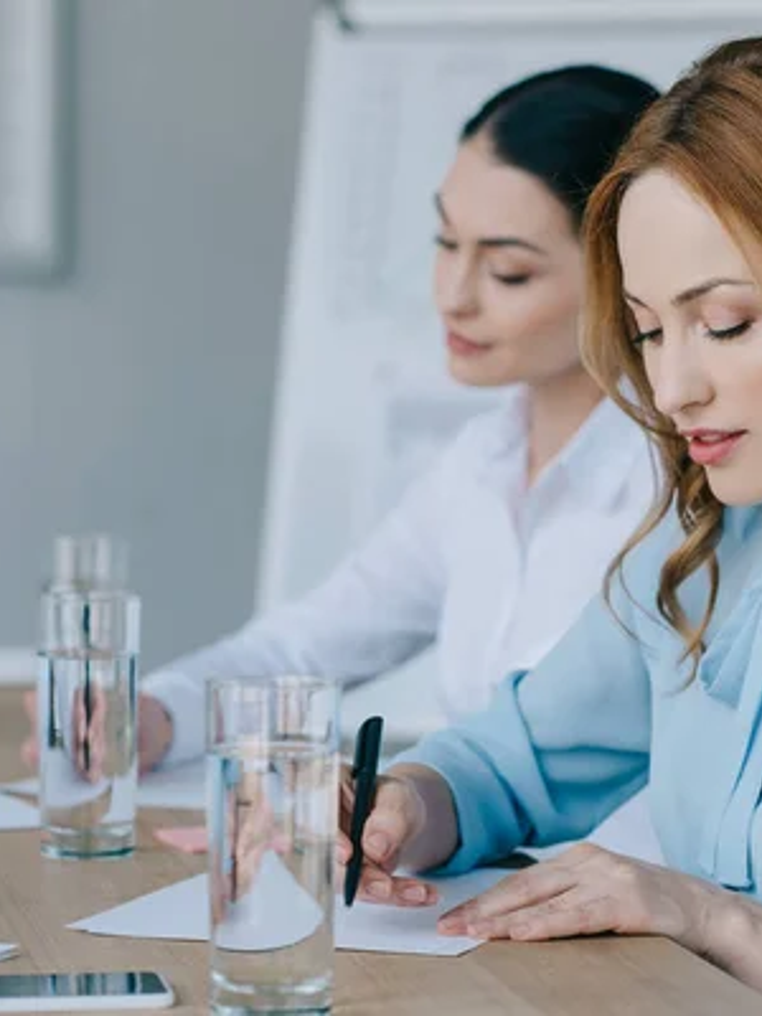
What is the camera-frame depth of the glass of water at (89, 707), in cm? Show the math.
Edge pixels: (90, 590), (87, 858)
Real size across the line of sight ≈ 16.8 cm
Size in pixels = √((90 − 87)² + (858 − 590)²) = 268 px
Focal length ≈ 3150 px
Distance = focal length × real size / size in pixels = 3150 × 16.8 / 268 = 197.5 cm
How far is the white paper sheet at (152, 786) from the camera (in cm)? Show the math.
Edge pixels: (1, 788), (205, 786)
Real size across the line of sight ≈ 14.7 cm
Size in pixels = √((205 − 1)² + (788 − 786)²) = 204 px
Distance = focal length × real size / size in pixels = 3150 × 14.7 / 204 = 227.0 cm
